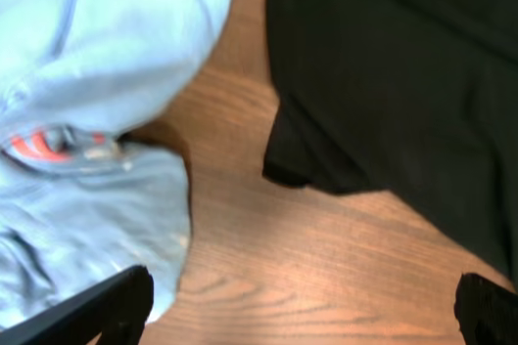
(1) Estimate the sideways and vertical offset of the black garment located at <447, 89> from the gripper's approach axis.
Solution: right by 4.2 inches; up by 0.9 inches
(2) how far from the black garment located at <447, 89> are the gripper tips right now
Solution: 7.9 inches
